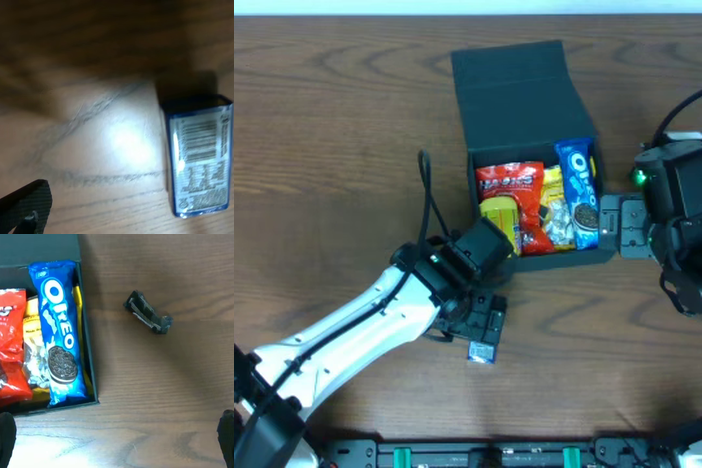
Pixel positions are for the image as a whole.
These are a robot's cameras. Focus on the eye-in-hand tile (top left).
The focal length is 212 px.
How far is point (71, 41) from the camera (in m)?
0.111
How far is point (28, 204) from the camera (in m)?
0.082
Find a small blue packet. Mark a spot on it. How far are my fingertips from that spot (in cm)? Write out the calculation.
Where the fingertips would meet: pixel (143, 191), depth ≈ 9.5 cm
Small blue packet: pixel (200, 156), depth ≈ 12.1 cm
Ahead = object depth - fingertip depth = 12.1 - 9.5 = 2.6 cm
Right of the fingertips ≈ 3.2 cm
Down from the fingertips ≈ -1.1 cm
Total distance = √(ahead² + right² + down²) = √(2.6² + 3.2² + (-1.1)²) = 4.3 cm
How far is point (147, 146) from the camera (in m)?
0.141
